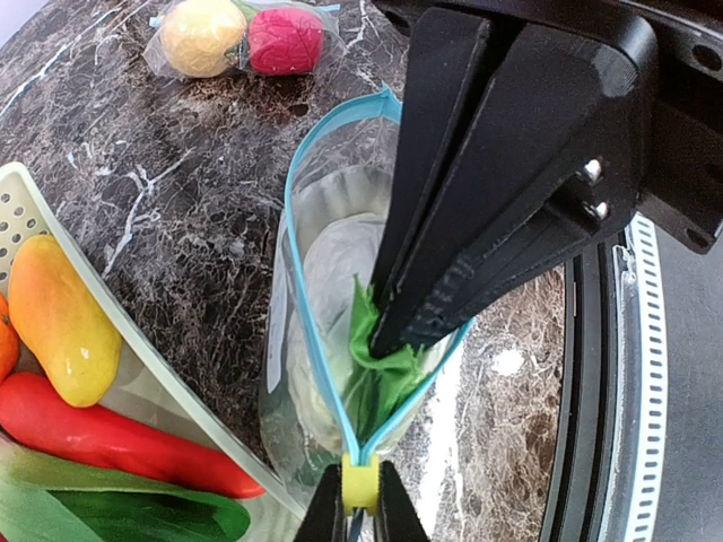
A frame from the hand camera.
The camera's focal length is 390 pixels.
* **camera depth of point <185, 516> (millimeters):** 156
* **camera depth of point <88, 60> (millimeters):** 306
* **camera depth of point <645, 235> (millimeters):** 309
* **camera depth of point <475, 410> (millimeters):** 231
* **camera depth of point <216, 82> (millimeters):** 306
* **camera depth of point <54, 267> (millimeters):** 174
